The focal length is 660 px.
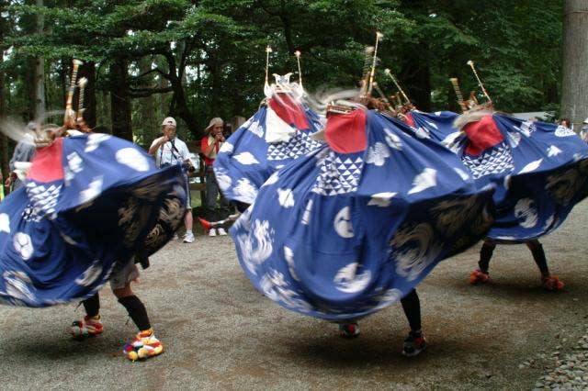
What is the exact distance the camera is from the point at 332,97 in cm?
414

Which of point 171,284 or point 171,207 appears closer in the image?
point 171,207

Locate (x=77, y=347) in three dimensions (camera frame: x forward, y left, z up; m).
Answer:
(4.75, 1.55, -1.09)

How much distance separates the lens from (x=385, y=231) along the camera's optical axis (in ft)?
12.3

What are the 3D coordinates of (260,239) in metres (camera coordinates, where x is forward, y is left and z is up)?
(4.16, 0.21, -0.27)

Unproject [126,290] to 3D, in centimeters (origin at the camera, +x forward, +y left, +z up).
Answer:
(446, 113, -64)

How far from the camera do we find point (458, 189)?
3.73 metres

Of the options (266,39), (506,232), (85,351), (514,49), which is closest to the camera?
(85,351)

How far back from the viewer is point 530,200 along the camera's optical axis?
551 centimetres

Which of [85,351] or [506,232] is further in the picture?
[506,232]

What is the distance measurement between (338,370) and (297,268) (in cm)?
78

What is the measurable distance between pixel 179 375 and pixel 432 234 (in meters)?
1.77

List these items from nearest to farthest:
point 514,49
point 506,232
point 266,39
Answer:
point 506,232
point 266,39
point 514,49

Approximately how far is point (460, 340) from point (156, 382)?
81.2 inches

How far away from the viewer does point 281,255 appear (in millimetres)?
3914

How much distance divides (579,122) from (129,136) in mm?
9334

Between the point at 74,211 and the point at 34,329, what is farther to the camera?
the point at 34,329

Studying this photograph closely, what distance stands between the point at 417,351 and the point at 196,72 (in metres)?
8.88

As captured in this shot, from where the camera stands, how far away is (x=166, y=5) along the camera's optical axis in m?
9.49

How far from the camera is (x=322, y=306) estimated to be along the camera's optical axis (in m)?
3.77

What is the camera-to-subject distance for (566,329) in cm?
468

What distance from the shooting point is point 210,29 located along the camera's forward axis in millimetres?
9383

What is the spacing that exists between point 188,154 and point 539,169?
4.97 m
